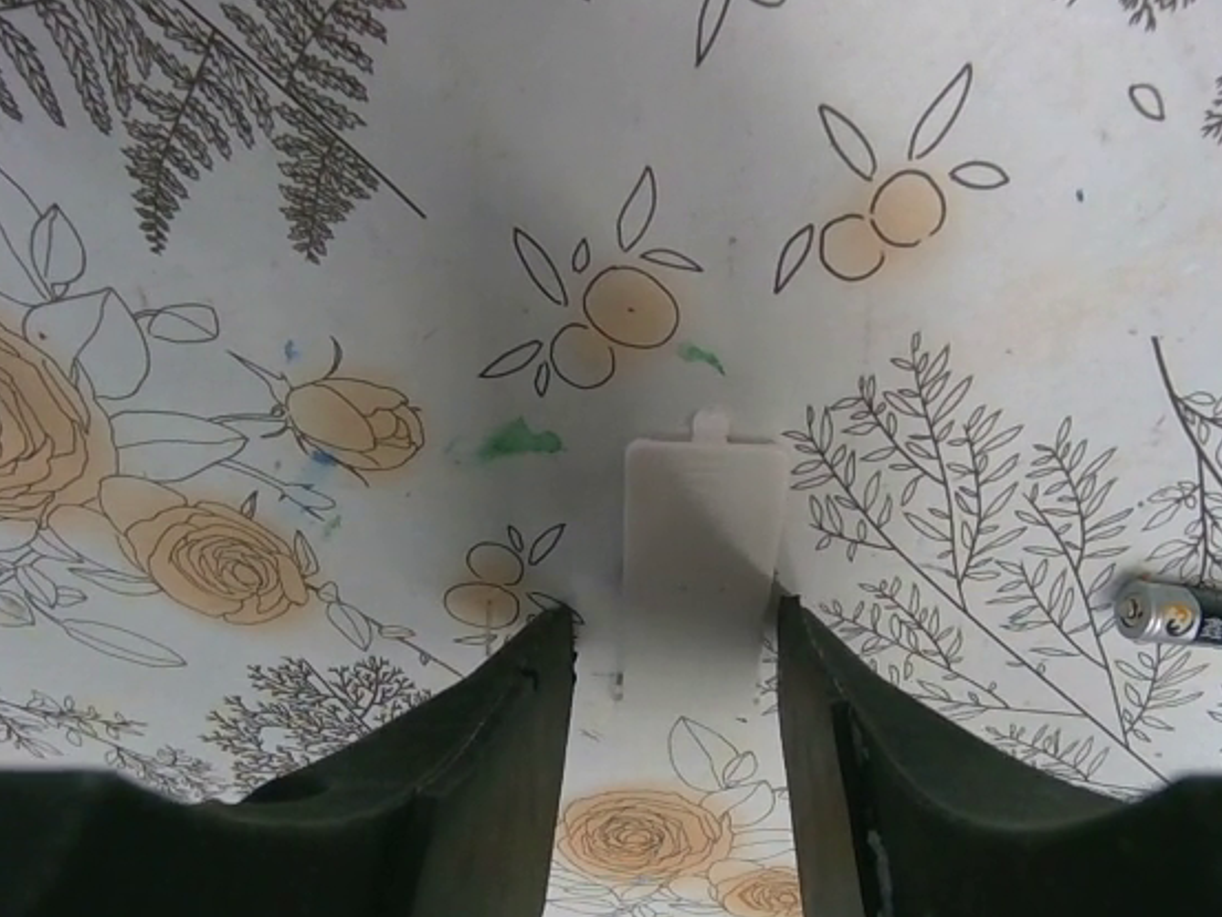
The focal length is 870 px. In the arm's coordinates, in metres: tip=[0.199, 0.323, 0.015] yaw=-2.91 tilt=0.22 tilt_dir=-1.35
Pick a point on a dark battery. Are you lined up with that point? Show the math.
Dark battery: at (1152, 613)
Where the gripper would land: (675, 621)
Offset right in the picture ≈ 0.077 m
Offset up in the picture ≈ 0.010 m
Picture right, in the arm's axes = (cos(yaw), sin(yaw)) = (cos(-2.91), sin(-2.91)) = (-0.973, -0.230)
Picture up, in the arm's axes = (-sin(yaw), cos(yaw)) = (0.230, -0.973)
Move = offset right × picture right + offset up × picture up = 0.077 × (-0.973, -0.230) + 0.010 × (0.230, -0.973) = (-0.073, -0.027) m
New position = tip + move = (0.199, 0.323) + (-0.073, -0.027) = (0.126, 0.296) m
Length of the move = √((-0.073)² + (-0.027)²) = 0.078 m
Lined up (within 0.02 m)? 0.078 ≥ 0.02, so no
